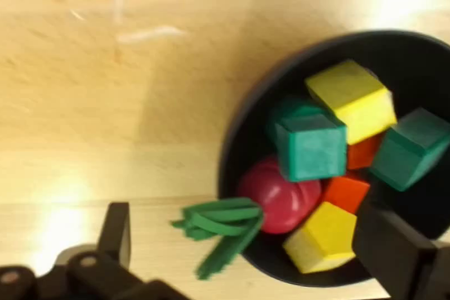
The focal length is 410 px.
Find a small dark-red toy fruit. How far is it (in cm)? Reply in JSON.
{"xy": [279, 194], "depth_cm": 26.8}
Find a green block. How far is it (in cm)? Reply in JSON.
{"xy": [313, 148], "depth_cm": 24.0}
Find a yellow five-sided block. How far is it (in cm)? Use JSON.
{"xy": [324, 237], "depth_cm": 27.3}
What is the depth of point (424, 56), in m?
0.23
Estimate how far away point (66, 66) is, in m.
0.26
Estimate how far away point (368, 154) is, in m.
0.29
